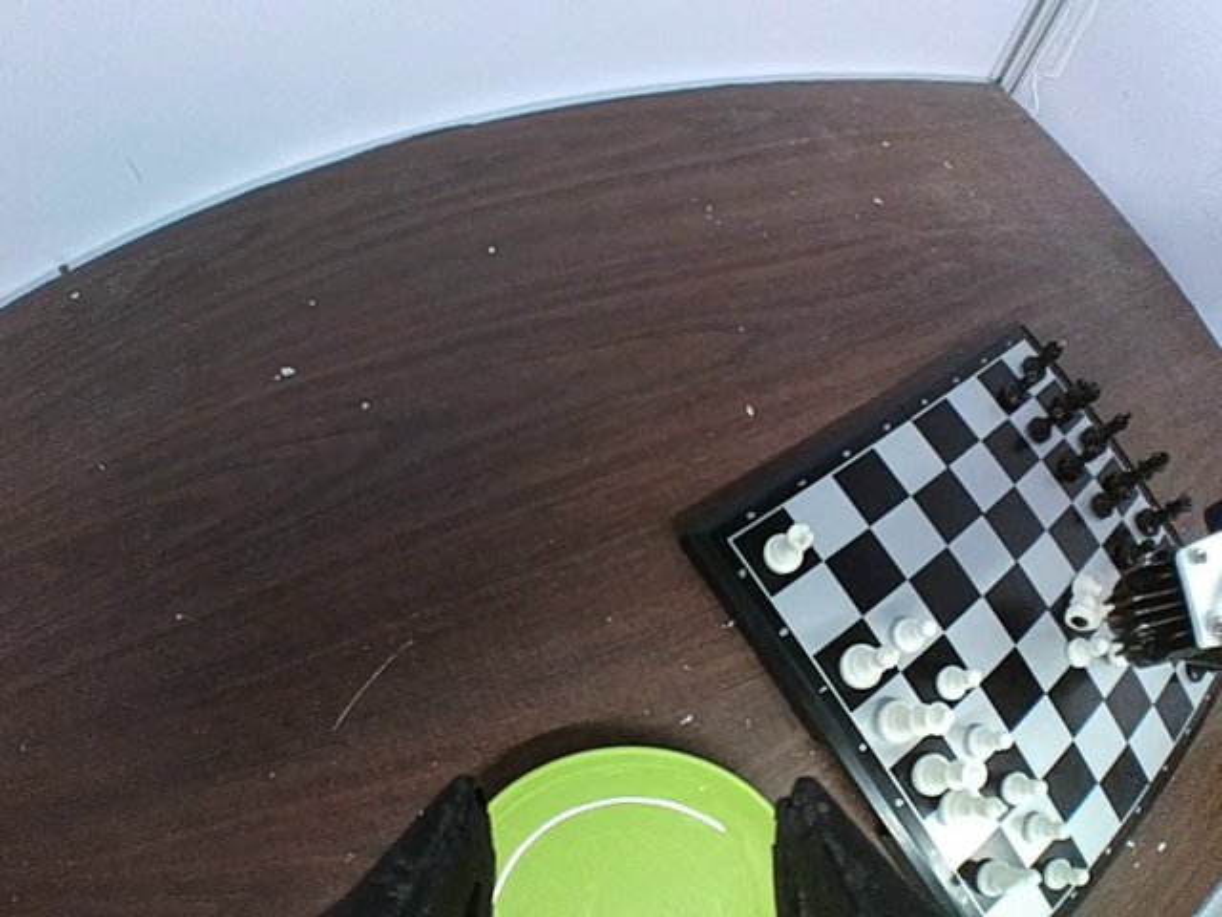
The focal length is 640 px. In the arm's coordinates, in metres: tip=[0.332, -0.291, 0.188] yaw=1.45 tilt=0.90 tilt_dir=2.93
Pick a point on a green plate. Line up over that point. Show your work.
Green plate: at (608, 831)
Where the gripper would land: (590, 789)
Gap right in the picture: about 0.008 m
Gap up in the picture: about -0.018 m
Picture right, in the arm's axes = (cos(yaw), sin(yaw)) = (cos(1.45), sin(1.45)) = (0.121, 0.993)
Picture up, in the arm's axes = (-sin(yaw), cos(yaw)) = (-0.993, 0.121)
Move = gap right * picture right + gap up * picture up = 0.008 * (0.121, 0.993) + (-0.018) * (-0.993, 0.121) = (0.019, 0.006) m
New position = tip + move = (0.332, -0.291) + (0.019, 0.006) = (0.351, -0.285) m
Length of the move = sqrt(0.019^2 + 0.006^2) = 0.01992 m
Lined up before the move (within 0.02 m)? 0.01992 < 0.02, so yes
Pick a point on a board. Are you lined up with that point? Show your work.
Board: at (944, 520)
Where the gripper would land: (590, 789)
Gap right in the picture: about 0.175 m
Gap up in the picture: about 0.121 m
Picture right, in the arm's axes = (cos(yaw), sin(yaw)) = (cos(1.45), sin(1.45)) = (0.121, 0.993)
Picture up, in the arm's axes = (-sin(yaw), cos(yaw)) = (-0.993, 0.121)
Move = gap right * picture right + gap up * picture up = 0.175 * (0.121, 0.993) + 0.121 * (-0.993, 0.121) = (-0.099, 0.188) m
New position = tip + move = (0.332, -0.291) + (-0.099, 0.188) = (0.233, -0.103) m
Length of the move = sqrt((-0.099)^2 + 0.188^2) = 0.212 m
Lined up (within 0.02 m)? 0.212 >= 0.02, so no
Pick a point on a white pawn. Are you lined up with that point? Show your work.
White pawn: at (902, 721)
Where the gripper would land: (590, 789)
Gap right in the picture: about 0.131 m
Gap up in the picture: about 0.023 m
Picture right, in the arm's axes = (cos(yaw), sin(yaw)) = (cos(1.45), sin(1.45)) = (0.121, 0.993)
Picture up, in the arm's axes = (-sin(yaw), cos(yaw)) = (-0.993, 0.121)
Move = gap right * picture right + gap up * picture up = 0.131 * (0.121, 0.993) + 0.023 * (-0.993, 0.121) = (-0.007, 0.133) m
New position = tip + move = (0.332, -0.291) + (-0.007, 0.133) = (0.325, -0.158) m
Length of the move = sqrt((-0.007)^2 + 0.133^2) = 0.133 m
Lined up (within 0.02 m)? 0.133 >= 0.02, so no
